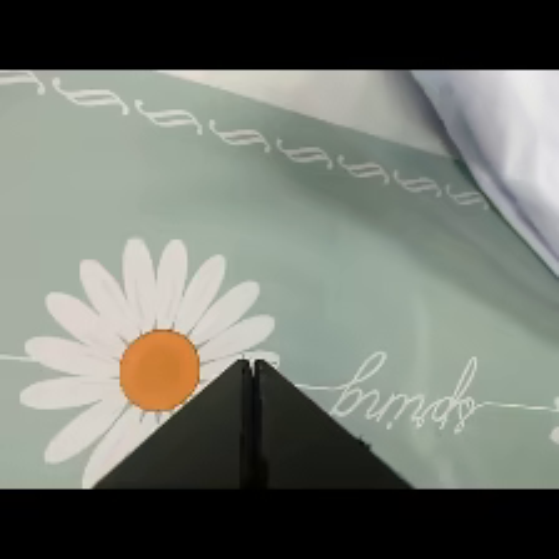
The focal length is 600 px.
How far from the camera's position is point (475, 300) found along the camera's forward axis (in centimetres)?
34.4

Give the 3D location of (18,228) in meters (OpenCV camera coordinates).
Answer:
(-0.100, -0.025, 0.247)

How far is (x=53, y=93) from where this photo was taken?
0.250 meters

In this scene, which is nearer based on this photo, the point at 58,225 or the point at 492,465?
the point at 58,225

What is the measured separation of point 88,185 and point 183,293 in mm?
63

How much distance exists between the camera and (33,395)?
252 mm

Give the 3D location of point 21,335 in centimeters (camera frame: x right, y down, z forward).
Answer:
(-9.9, 1.9, 24.9)

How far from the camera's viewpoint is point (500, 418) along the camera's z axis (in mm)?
356

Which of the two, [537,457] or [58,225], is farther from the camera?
[537,457]

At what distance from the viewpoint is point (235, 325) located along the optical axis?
11.28 inches

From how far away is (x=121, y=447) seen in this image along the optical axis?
0.267 meters

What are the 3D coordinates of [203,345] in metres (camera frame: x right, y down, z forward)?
(-0.027, 0.026, 0.280)

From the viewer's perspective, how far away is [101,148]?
10.18 inches

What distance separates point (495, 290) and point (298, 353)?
132 millimetres

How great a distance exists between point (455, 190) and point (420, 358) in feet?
0.313

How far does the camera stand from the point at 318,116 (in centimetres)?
29.9

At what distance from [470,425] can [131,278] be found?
213 millimetres

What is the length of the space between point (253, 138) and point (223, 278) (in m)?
0.068

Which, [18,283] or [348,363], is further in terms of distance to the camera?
[348,363]

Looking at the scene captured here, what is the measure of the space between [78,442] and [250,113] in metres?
0.170

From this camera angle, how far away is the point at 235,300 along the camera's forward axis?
0.938 ft
